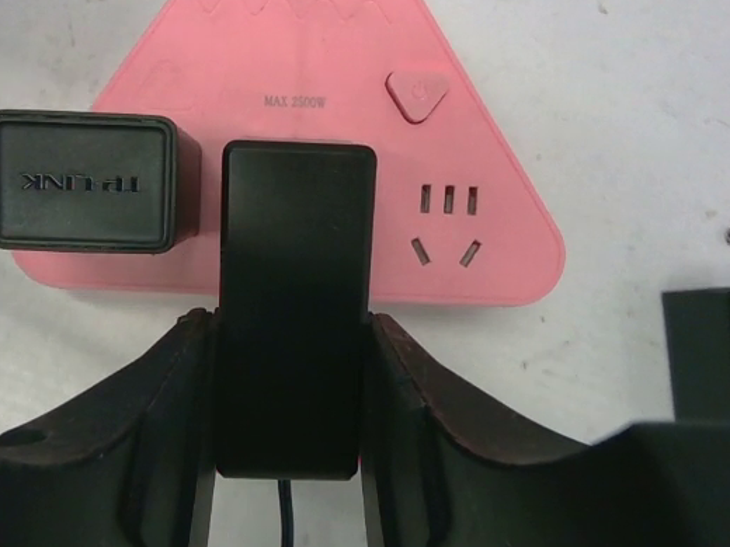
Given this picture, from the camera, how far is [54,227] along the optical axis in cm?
10.6

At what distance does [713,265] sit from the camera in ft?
0.778

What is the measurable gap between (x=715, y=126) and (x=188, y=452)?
230 millimetres

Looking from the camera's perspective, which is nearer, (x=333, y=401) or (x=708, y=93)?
(x=333, y=401)

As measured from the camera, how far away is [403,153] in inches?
6.30

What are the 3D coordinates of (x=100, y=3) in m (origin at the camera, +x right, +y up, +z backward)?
(-0.090, 0.092, -0.195)

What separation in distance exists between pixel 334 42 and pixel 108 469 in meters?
0.124

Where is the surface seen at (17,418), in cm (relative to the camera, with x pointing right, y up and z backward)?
(-11.0, -4.6, -18.4)

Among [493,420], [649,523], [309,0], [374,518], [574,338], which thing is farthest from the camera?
[574,338]

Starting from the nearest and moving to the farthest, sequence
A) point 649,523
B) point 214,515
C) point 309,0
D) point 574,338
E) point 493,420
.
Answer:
point 649,523 < point 493,420 < point 309,0 < point 214,515 < point 574,338

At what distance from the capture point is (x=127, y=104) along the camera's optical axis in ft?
0.487

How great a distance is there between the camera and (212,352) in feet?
0.402

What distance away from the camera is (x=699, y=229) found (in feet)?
0.776

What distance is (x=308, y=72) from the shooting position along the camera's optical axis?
0.153 meters

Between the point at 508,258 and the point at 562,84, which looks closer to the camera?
the point at 508,258

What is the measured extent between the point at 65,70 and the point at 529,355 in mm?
186

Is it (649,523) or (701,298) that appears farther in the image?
(701,298)

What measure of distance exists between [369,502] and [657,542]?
0.309 feet

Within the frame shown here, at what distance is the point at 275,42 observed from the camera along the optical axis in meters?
0.151

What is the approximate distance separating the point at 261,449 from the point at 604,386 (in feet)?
0.477

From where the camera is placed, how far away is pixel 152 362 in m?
0.103

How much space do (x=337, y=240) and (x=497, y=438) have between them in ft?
0.186

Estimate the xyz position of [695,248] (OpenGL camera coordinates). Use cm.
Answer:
(12.1, 0.9, -23.6)
